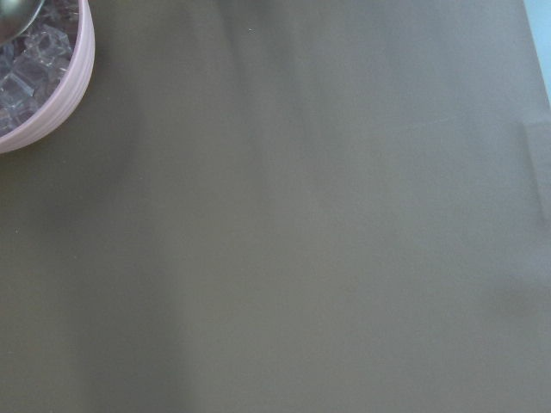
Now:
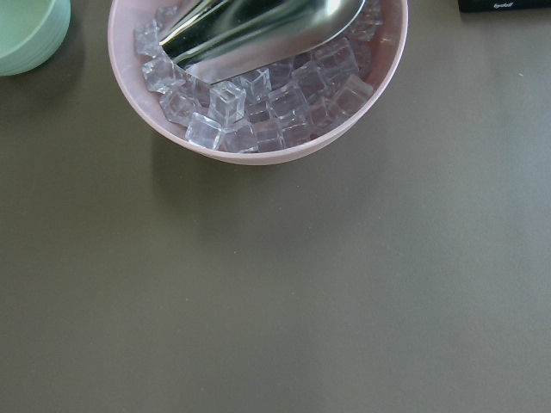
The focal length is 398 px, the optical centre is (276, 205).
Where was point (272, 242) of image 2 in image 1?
[48, 216]
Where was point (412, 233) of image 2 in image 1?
[171, 186]
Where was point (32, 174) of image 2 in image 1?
out of view
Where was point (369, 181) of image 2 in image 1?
[128, 147]
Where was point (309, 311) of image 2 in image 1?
[91, 270]
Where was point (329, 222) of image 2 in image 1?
[97, 189]
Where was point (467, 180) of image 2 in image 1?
[213, 132]
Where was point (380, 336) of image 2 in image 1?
[154, 278]
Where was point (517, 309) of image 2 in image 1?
[263, 233]
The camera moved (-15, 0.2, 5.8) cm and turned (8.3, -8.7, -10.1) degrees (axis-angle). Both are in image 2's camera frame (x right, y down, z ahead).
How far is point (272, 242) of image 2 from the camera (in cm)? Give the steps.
Match in image 1: (48, 216)
Lens distortion: small
Without the rotation = (48, 216) rotated by (-8.3, 8.7, 10.1) degrees = (117, 238)
Parallax in x = 117 - 272 = -155 px
Pixels from centre = 117 - 276 = -159 px
Depth = (focal length · move right - pixels from centre · move ahead) / parallax = (398 · (-15) - (-159) · 5.8) / (-155) = (-5970 - (-922.2)) / (-155) = -5047.8 / (-155) = 32.6 cm
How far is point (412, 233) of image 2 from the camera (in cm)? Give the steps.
Match in image 1: (171, 186)
Lens distortion: small
Without the rotation = (171, 186) rotated by (-8.3, 8.7, 10.1) degrees = (233, 231)
Parallax in x = 233 - 412 = -179 px
Pixels from centre = 233 - 276 = -43 px
Depth = (focal length · move right - pixels from centre · move ahead) / parallax = (398 · (-15) - (-43) · 5.8) / (-179) = (-5970 - (-249.4)) / (-179) = -5720.6 / (-179) = 32.0 cm
